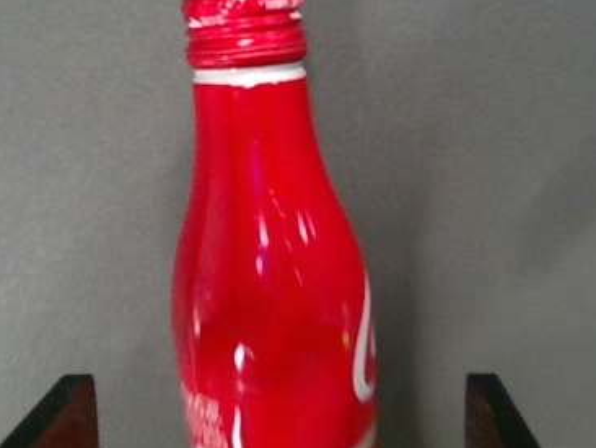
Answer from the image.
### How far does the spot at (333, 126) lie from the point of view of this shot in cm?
17.0 centimetres

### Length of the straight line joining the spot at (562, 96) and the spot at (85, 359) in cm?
15.6 centimetres

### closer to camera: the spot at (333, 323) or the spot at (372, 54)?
the spot at (333, 323)

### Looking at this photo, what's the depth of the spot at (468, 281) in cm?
18.5 centimetres

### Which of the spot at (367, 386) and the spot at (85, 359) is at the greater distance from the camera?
the spot at (85, 359)

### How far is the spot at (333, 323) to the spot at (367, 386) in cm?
2.1 centimetres

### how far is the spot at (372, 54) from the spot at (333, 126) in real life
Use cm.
2.2 centimetres

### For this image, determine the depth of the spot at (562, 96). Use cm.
17.0 centimetres

